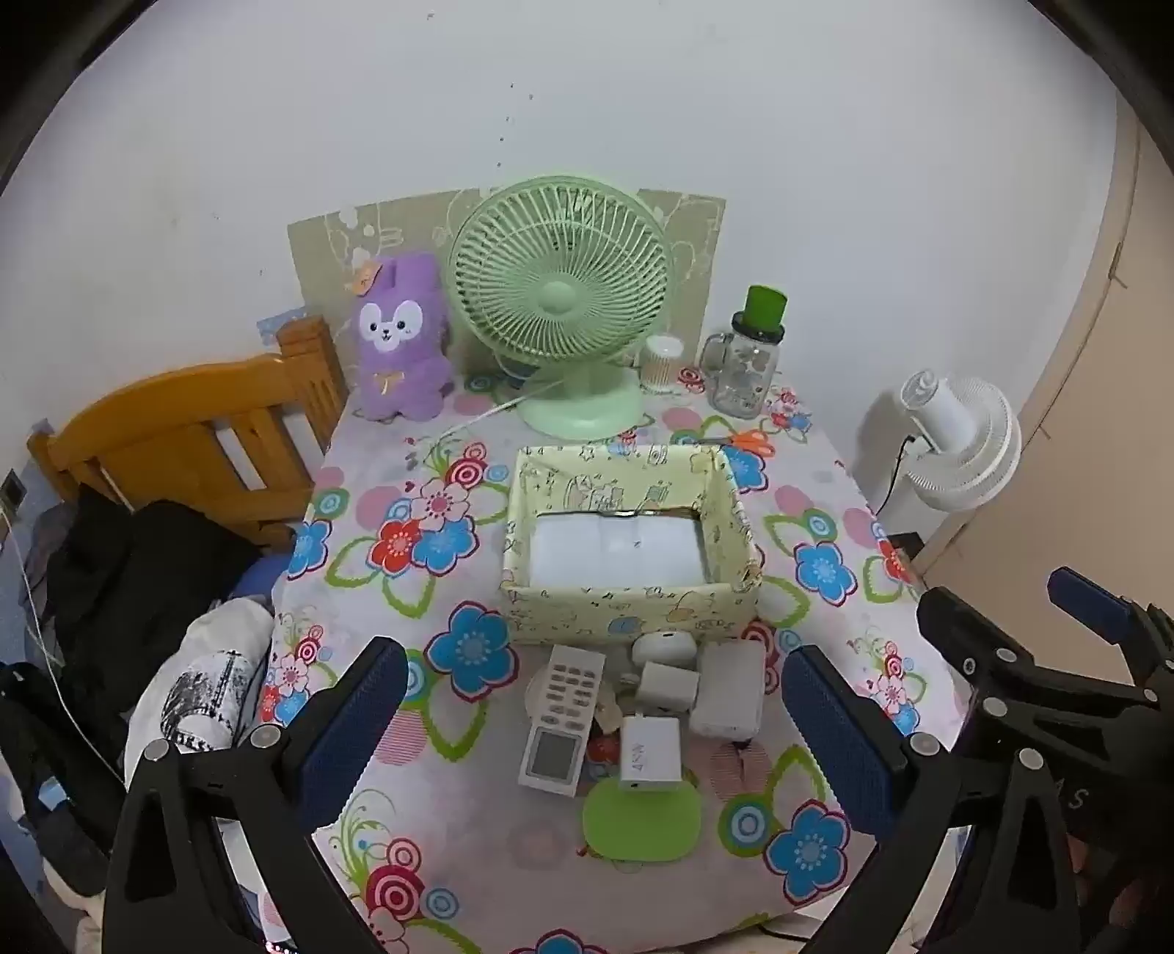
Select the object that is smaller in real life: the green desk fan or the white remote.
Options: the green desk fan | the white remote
the white remote
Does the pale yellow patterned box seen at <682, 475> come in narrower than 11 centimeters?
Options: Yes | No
No
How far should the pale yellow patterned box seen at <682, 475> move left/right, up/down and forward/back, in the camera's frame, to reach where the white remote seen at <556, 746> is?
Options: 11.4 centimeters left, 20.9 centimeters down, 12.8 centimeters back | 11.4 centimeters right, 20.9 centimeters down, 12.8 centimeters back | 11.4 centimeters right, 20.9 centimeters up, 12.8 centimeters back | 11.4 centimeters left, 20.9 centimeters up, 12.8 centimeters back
11.4 centimeters left, 20.9 centimeters down, 12.8 centimeters back
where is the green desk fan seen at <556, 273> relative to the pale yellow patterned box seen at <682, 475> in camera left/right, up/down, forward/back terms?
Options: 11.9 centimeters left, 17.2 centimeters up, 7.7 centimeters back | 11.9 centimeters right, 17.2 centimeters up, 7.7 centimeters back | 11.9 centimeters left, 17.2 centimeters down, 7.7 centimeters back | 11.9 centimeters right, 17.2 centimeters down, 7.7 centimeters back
11.9 centimeters left, 17.2 centimeters up, 7.7 centimeters back
